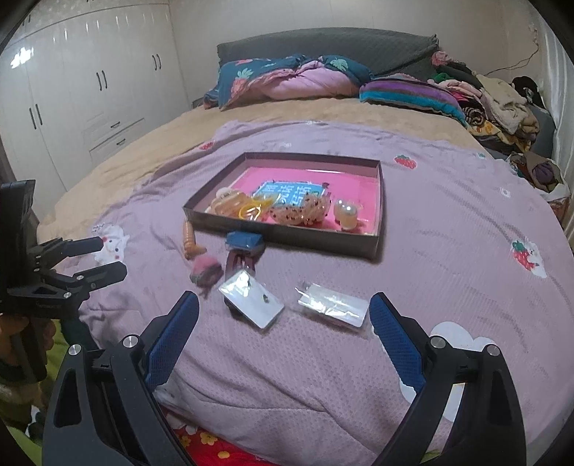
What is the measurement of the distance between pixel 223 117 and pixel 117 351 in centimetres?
129.1

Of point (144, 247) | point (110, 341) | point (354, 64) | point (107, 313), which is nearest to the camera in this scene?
point (110, 341)

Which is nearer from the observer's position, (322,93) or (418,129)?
(418,129)

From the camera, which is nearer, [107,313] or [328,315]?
[328,315]

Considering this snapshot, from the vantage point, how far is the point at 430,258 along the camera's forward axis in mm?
257

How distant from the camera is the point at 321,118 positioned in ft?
2.672

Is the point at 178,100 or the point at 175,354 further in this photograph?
the point at 178,100

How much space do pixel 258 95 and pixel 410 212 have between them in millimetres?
1312

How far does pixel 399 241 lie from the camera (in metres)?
0.289

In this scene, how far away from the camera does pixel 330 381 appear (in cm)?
17.2

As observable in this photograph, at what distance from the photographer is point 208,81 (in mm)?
2190

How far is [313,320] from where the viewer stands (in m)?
0.221

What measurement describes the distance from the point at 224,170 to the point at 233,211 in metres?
0.133

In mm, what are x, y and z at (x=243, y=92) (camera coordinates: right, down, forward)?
(-273, -886, 1201)

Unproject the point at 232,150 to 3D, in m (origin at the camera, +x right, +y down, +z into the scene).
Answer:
(-0.150, -0.230, 0.587)

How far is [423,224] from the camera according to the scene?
0.305 metres

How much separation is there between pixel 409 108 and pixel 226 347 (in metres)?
1.322

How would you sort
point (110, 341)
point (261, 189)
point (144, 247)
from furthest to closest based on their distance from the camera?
1. point (261, 189)
2. point (144, 247)
3. point (110, 341)

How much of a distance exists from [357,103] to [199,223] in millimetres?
1105

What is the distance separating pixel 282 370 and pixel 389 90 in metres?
1.306

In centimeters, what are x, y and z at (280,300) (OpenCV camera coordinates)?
(-0.8, 7.5, 24.5)

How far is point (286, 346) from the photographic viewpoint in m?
0.204

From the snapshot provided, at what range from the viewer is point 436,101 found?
855 millimetres
